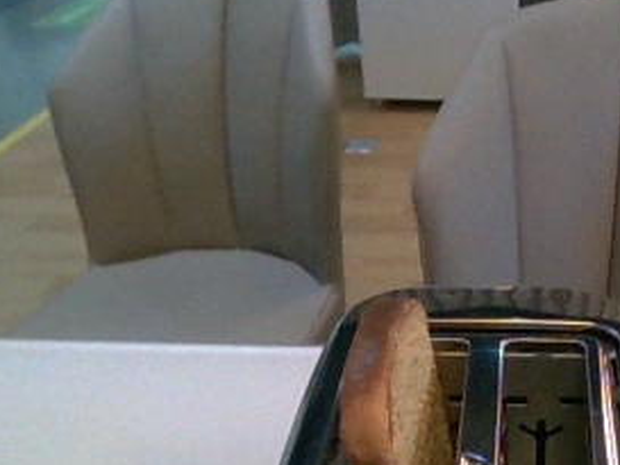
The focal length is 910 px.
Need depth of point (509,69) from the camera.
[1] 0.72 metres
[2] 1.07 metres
[2] 1.07 metres
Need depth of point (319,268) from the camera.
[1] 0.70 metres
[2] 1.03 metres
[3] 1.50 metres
[3] 1.50 metres
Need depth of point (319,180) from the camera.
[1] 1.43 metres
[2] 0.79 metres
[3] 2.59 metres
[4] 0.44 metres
[1] 1.43 metres
